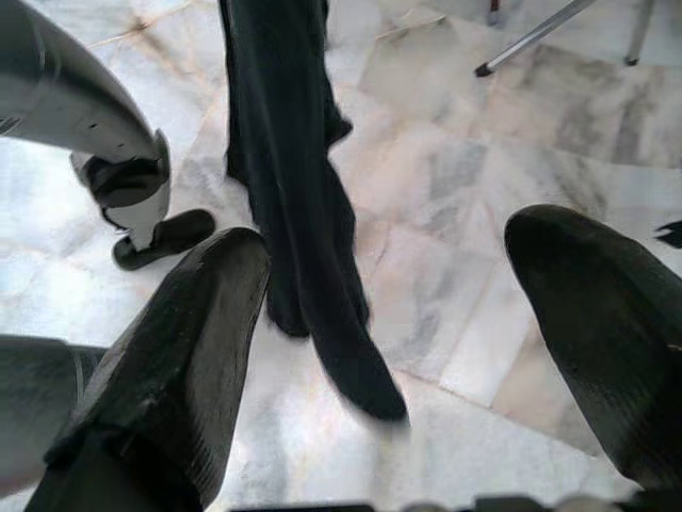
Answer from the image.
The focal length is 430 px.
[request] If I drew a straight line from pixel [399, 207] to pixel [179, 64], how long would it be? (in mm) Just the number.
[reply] 565
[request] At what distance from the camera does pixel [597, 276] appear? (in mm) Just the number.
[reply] 72
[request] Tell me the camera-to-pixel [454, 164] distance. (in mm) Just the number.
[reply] 944
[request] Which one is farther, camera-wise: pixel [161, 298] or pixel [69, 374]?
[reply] pixel [69, 374]
